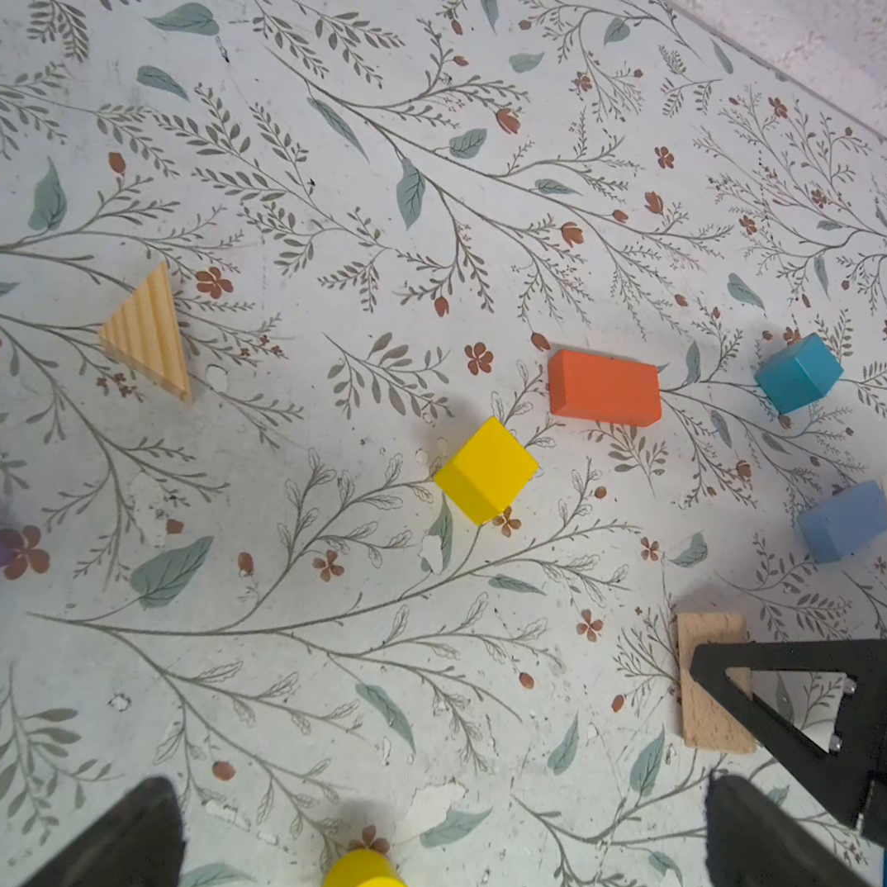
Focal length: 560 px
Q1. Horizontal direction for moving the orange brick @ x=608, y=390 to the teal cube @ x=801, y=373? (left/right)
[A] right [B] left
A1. [A] right

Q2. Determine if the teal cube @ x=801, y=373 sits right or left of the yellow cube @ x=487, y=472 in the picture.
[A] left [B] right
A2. [B] right

